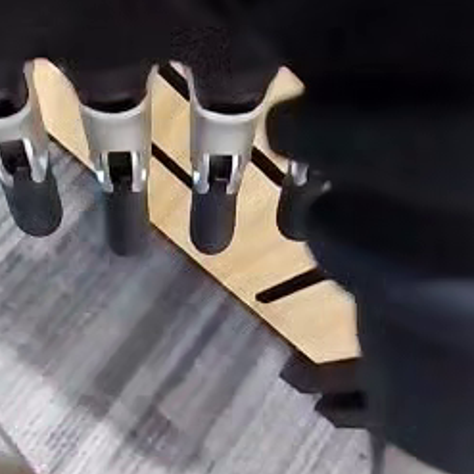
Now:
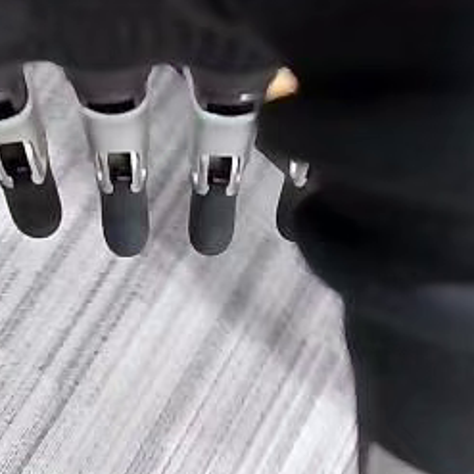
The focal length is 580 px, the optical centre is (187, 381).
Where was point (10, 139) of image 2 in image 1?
on the gripper
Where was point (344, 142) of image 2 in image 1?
on the gripper
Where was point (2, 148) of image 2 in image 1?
on the gripper
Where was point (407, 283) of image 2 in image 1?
on the gripper
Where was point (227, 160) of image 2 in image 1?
on the gripper
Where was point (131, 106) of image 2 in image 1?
on the gripper
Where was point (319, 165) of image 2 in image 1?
on the gripper
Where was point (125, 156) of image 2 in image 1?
on the gripper
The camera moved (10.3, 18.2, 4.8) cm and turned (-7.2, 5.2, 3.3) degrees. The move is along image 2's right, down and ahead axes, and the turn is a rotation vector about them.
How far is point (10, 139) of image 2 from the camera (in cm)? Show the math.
In image 1: it moves with the camera, so can't triangulate
Depth ≈ 13.7 cm
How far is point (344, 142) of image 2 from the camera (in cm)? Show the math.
In image 1: it moves with the camera, so can't triangulate
Depth ≈ 6.3 cm
